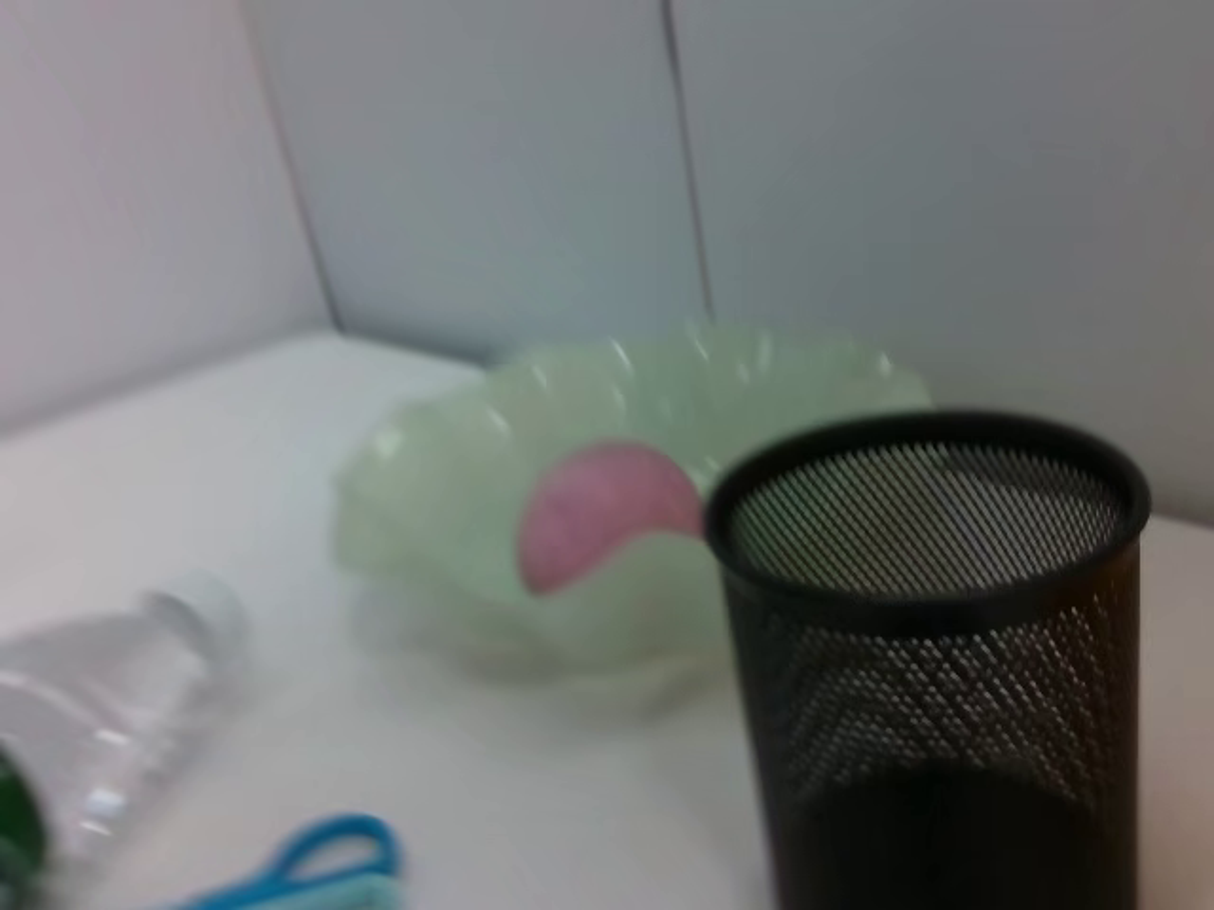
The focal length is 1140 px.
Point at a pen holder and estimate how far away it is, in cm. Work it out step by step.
Pixel: (928, 645)
Edge pixels: (736, 660), (1139, 660)
Size in pixels = 1139 - 736 = 403 px
Physical size ~ 7.4 cm
Depth = focal length * physical size / size in pixels = 1140 * 7.4 / 403 = 20.9 cm
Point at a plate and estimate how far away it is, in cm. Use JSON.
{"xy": [439, 510], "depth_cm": 45.1}
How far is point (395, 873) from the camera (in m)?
0.304
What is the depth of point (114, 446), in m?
0.678
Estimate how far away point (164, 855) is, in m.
0.330
